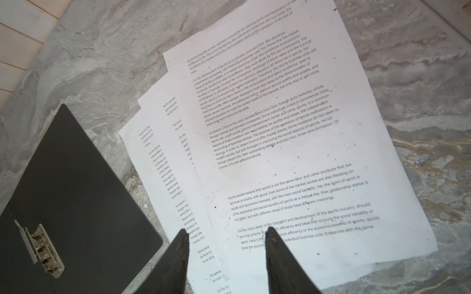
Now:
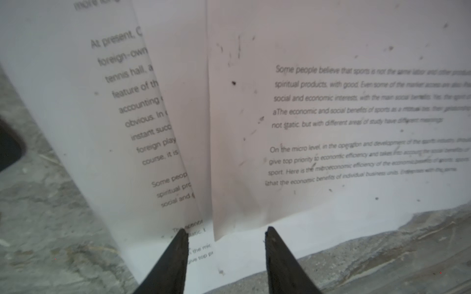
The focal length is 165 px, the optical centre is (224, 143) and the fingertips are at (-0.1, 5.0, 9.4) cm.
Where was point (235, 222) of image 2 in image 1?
[235, 271]
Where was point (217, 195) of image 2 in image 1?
[222, 254]
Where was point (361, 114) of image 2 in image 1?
[277, 206]
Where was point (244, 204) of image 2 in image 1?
[235, 260]
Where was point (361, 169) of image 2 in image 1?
[295, 235]
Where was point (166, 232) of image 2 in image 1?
[207, 277]
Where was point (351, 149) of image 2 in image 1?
[281, 224]
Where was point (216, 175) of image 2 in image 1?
[219, 245]
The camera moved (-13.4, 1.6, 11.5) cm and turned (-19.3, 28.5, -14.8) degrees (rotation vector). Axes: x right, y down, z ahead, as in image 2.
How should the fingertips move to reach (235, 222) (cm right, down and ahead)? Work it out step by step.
Same point in image 1: (235, 271)
Lens distortion: small
Corrected for the turn = (235, 271) rotated by (19.3, -28.5, 14.8) degrees = (128, 197)
Disparity in x = 128 - 235 = -107 px
Pixels from centre = 128 - 224 = -96 px
Depth = (focal length * move right - pixels from centre * move ahead) / disparity = (165 * (-13.4) - (-96) * 11.5) / (-107) = (-2211 - (-1104)) / (-107) = -1107 / (-107) = 10.3 cm
Right of the camera ~ 0.7 cm
Down from the camera ~ 4.7 cm
From the fingertips = (right, down, depth) - fingertips = (0.7, 4.7, 10.3) - (-0.1, 5.0, 9.4) = (0.8, -0.3, 0.9) cm
Would closing now pinch that exact spot? maybe
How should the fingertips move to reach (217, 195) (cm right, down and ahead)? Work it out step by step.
Same point in image 1: (222, 254)
Lens distortion: small
Corrected for the turn = (222, 254) rotated by (19.3, -28.5, 14.8) degrees = (116, 183)
Disparity in x = 116 - 217 = -101 px
Pixels from centre = 116 - 224 = -108 px
Depth = (focal length * move right - pixels from centre * move ahead) / disparity = (165 * (-13.4) - (-108) * 11.5) / (-101) = (-2211 - (-1242)) / (-101) = -969 / (-101) = 9.6 cm
Right of the camera ~ -0.4 cm
Down from the camera ~ 2.8 cm
From the fingertips = (right, down, depth) - fingertips = (-0.4, 2.8, 9.6) - (-0.1, 5.0, 9.4) = (-0.3, -2.2, 0.2) cm
Would closing now pinch that exact spot? no
